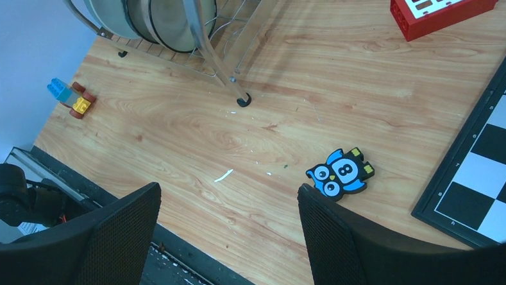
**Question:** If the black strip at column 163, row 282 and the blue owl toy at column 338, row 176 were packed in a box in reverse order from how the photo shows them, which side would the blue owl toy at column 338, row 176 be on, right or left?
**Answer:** Left

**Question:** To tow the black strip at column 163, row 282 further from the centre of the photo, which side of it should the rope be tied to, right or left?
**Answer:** Left

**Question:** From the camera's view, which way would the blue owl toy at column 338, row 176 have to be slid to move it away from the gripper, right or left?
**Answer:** Right

